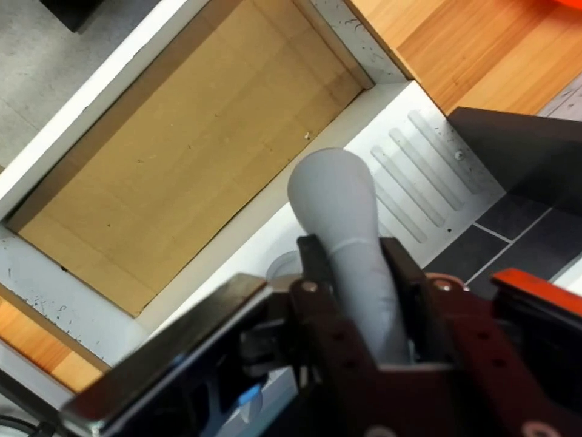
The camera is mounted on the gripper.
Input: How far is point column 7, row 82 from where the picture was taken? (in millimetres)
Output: 770 millimetres
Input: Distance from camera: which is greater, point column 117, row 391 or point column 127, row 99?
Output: point column 127, row 99
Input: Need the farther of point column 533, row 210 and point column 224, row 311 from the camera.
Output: point column 533, row 210
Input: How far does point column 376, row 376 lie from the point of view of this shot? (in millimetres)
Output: 86 millimetres
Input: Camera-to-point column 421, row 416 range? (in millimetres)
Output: 83 millimetres
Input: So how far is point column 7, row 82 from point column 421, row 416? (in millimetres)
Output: 906 millimetres
